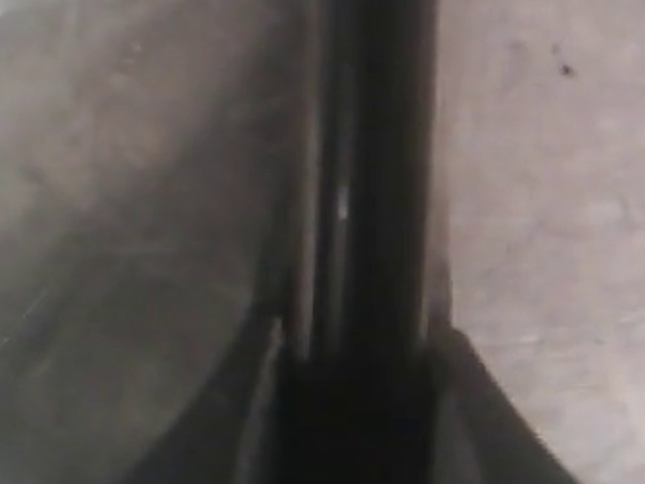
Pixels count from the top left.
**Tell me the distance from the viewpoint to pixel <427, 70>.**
About 111 millimetres.

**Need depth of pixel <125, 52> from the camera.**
That's 112 millimetres.

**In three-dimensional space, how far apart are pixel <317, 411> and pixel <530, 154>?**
It's about 41 millimetres.

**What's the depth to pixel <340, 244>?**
Roughly 111 millimetres from the viewpoint.

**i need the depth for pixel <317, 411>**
Depth: 112 millimetres.

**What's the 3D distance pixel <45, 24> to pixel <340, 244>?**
Estimated: 43 millimetres.

